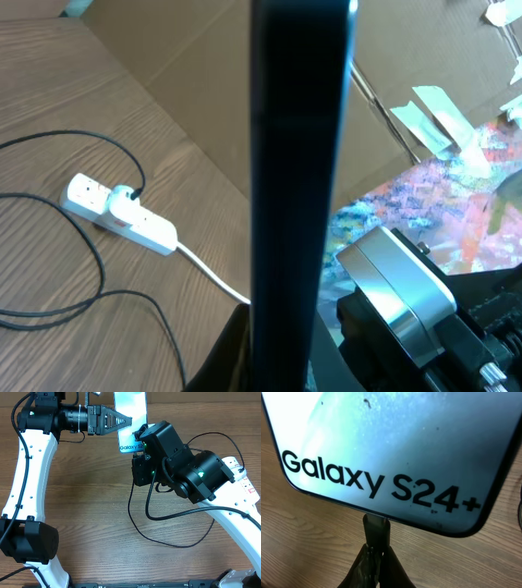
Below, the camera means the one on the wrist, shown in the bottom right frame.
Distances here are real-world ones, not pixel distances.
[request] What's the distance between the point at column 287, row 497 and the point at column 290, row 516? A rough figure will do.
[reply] 0.06 m
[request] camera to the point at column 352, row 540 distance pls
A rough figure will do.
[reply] 0.41 m
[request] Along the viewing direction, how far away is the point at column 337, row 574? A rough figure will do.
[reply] 0.41 m
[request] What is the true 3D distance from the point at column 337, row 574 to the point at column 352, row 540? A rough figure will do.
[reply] 0.09 m
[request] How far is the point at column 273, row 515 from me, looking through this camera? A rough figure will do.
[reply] 0.49 m
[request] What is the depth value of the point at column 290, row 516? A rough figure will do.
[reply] 0.47 m
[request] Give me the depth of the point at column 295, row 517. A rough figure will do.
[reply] 0.47 m
